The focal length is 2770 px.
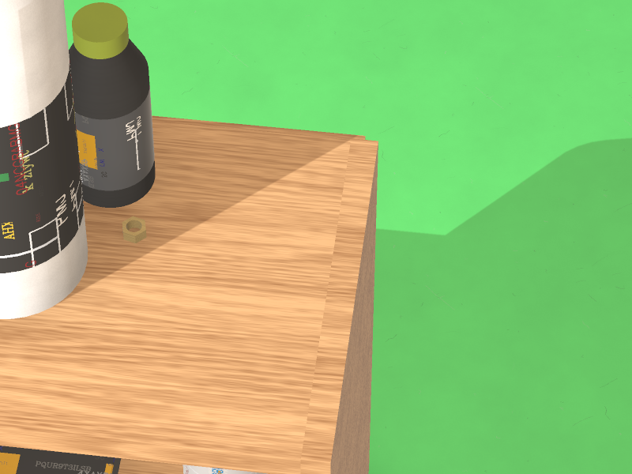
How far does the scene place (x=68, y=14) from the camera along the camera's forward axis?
6.982 feet

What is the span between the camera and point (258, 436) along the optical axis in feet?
4.820

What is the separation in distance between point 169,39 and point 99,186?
0.568m

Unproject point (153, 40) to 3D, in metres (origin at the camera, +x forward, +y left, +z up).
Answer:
(2.111, 0.124, 0.149)

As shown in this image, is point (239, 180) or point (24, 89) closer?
point (24, 89)

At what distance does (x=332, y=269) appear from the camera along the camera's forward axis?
5.057 ft

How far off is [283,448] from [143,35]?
0.711 metres

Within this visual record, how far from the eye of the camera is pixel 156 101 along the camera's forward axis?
207.1cm

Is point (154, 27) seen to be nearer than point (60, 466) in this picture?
No

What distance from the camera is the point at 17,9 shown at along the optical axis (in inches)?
52.99

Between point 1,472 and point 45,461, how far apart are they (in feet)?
0.097

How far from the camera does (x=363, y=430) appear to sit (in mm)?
1737

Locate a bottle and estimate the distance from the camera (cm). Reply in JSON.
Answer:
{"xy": [110, 108], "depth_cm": 150.7}

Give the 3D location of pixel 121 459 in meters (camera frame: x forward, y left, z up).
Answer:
(1.843, 0.129, -0.148)

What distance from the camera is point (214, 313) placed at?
59.93 inches

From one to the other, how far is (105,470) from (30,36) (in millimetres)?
508

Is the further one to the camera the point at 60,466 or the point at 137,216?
the point at 60,466

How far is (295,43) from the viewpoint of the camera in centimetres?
210.9
